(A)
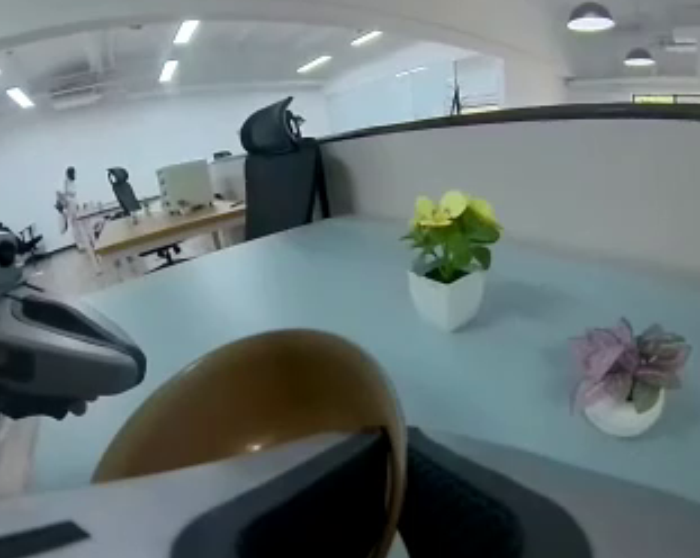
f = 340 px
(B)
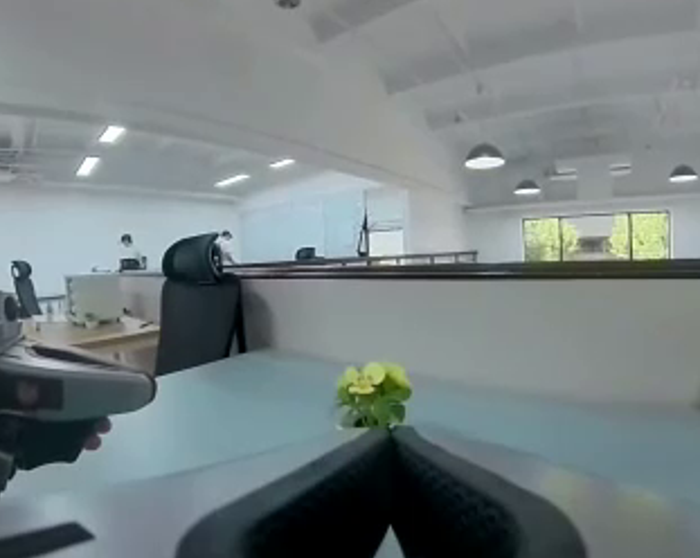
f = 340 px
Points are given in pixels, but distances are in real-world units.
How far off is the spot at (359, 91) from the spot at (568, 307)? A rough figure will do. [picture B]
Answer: Roughly 442 centimeters in a straight line.
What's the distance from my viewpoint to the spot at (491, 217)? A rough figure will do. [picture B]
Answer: The camera is 573 centimeters from the spot at (491, 217).
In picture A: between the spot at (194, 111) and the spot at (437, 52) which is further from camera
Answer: That's the spot at (194, 111).
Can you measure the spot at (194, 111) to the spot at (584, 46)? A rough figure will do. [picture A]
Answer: Looks like 652 centimeters.
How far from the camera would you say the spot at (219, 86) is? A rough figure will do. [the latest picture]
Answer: The depth is 294 centimeters.
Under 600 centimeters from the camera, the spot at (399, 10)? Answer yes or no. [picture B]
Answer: yes
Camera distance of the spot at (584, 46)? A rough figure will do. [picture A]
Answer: Close to 406 centimeters.
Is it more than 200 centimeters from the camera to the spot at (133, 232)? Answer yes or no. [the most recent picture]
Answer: yes
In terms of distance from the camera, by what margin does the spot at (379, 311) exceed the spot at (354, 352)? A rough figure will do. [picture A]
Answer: Approximately 32 centimeters.
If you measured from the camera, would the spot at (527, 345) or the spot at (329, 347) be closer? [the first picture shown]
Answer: the spot at (329, 347)
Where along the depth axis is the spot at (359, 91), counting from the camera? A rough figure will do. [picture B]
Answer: It's roughly 416 centimeters from the lens.
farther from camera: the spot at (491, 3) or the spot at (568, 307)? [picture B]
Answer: The spot at (491, 3), it's more distant.
